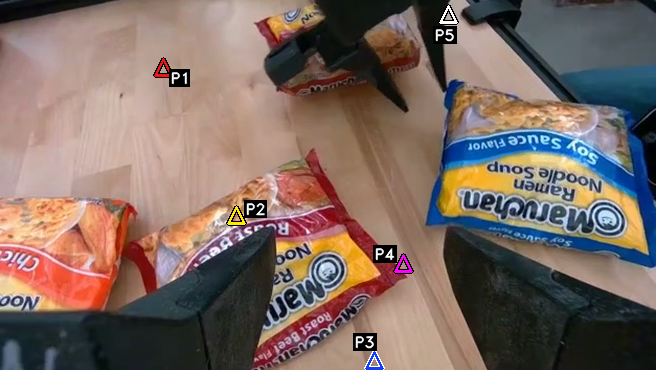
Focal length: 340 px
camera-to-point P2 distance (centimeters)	21.3
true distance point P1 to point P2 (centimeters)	23.1
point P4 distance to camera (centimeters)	22.1
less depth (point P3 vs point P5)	point P3
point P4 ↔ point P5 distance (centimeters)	29.8
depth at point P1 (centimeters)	35.5
